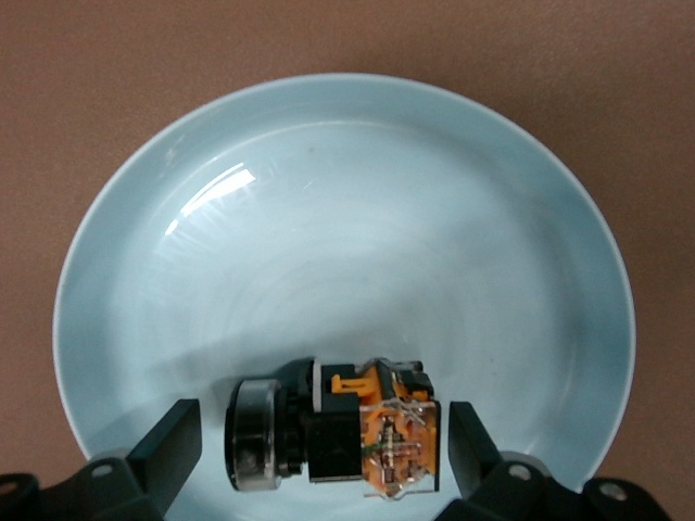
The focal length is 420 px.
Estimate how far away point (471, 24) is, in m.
0.128
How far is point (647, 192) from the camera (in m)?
0.141
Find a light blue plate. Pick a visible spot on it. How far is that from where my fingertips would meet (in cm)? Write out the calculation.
Where the fingertips would meet: at (324, 424), depth ≈ 16.4 cm
Light blue plate: at (333, 217), depth ≈ 13.9 cm
Ahead = object depth − fingertip depth = 13.9 − 16.4 = -2.5 cm
Right of the fingertips ≈ 0.5 cm
Down from the fingertips ≈ -7.8 cm
Distance = √(ahead² + right² + down²) = √((-2.5)² + 0.5² + (-7.8)²) = 8.2 cm
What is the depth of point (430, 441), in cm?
12.9
